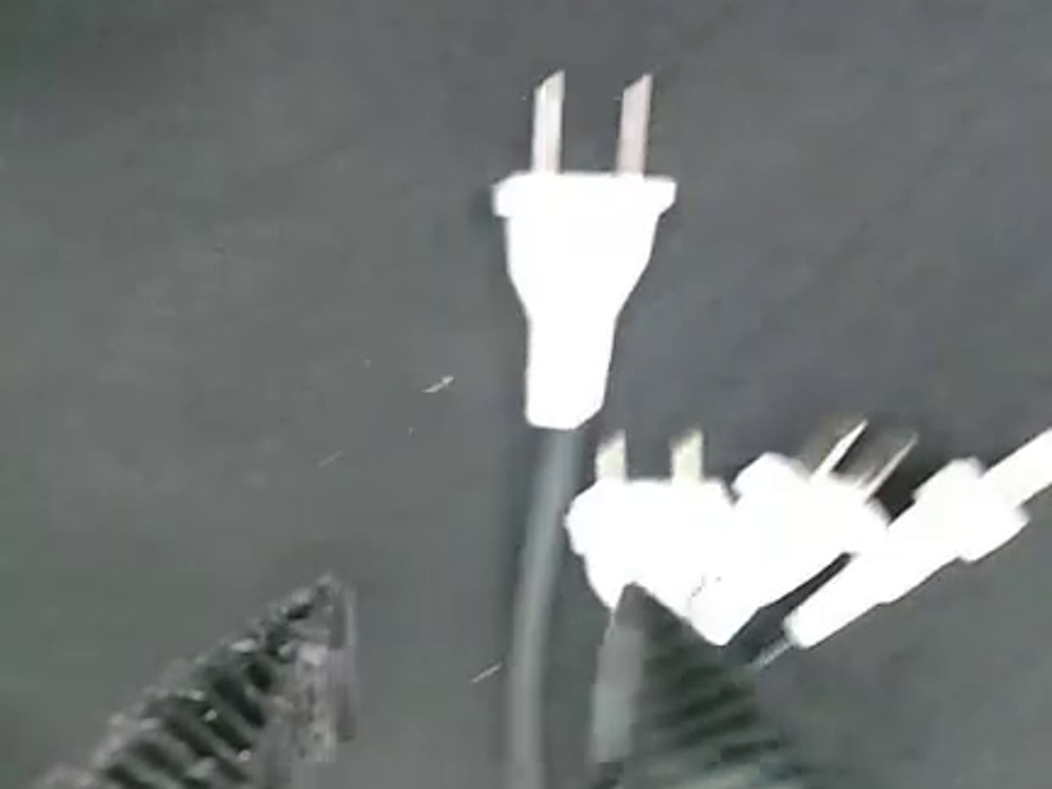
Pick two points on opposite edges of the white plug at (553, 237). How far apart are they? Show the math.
Real span ≈ 2.4 cm
Edge pixels: (504, 220), (645, 269)
Span in pixels = √((645 - 504)² + (269 - 220)²) = 149 px
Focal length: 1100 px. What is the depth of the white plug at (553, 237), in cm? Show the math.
Distance = focal length × real span / span in pixels = 1100 × 2.4 / 149 = 17.7 cm
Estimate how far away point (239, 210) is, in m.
0.179
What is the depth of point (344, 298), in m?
0.185
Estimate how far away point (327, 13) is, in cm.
16.5
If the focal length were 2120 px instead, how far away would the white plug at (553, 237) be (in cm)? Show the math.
Distance = focal length × real span / span in pixels = 2120 × 2.4 / 149 = 34.1 cm
